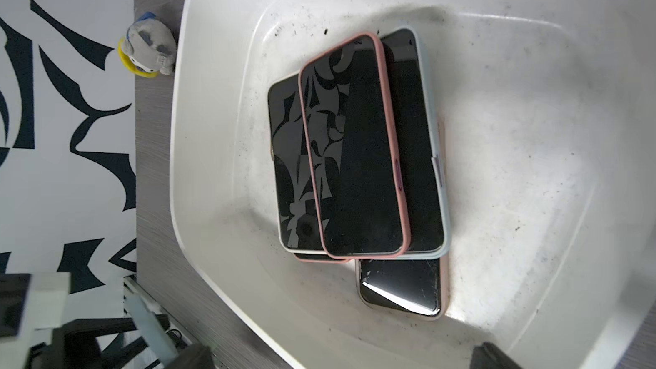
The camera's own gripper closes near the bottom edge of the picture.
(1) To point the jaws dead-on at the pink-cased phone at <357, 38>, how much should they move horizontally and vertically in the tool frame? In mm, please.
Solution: 2 millimeters right; 92 millimeters up
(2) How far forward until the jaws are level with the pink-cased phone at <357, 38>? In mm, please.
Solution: ~155 millimeters
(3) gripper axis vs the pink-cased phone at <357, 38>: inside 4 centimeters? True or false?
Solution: false
